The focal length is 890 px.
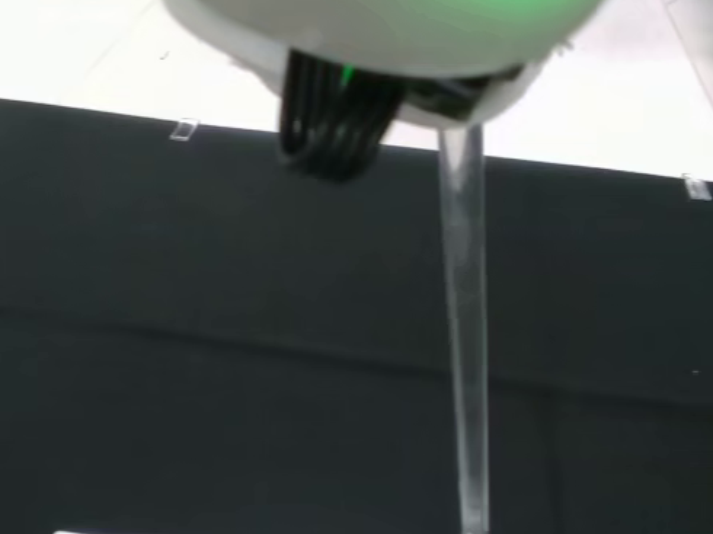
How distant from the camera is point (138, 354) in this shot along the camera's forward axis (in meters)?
0.600

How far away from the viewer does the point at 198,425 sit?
548mm

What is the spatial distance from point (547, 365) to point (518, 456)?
9.5 centimetres

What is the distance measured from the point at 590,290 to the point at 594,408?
0.139 metres

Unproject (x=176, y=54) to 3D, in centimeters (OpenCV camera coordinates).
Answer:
(-32.5, -38.5, 161.7)

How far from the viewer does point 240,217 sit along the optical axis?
757mm

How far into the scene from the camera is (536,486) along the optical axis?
53.2 centimetres

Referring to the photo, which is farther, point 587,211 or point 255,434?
point 587,211

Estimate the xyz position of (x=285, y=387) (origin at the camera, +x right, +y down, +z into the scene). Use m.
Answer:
(-0.047, 0.080, 0.584)

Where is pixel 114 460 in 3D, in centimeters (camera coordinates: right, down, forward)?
(-14.3, 11.5, 52.0)

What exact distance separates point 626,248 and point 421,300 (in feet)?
0.665

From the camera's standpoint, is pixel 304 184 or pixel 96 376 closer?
pixel 96 376

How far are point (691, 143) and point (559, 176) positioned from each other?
1.861 ft

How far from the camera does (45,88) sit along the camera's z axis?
57.52 inches

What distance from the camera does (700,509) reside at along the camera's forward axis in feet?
1.735

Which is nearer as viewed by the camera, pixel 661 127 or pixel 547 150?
pixel 547 150

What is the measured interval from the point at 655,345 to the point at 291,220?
0.308 meters

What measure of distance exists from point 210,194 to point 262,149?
10.2 cm

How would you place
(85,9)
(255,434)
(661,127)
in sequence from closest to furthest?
(255,434)
(661,127)
(85,9)

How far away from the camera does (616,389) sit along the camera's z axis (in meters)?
0.612

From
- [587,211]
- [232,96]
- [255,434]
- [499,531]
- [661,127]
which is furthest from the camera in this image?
[232,96]

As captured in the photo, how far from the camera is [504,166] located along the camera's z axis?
0.874 metres

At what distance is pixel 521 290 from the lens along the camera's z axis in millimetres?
700
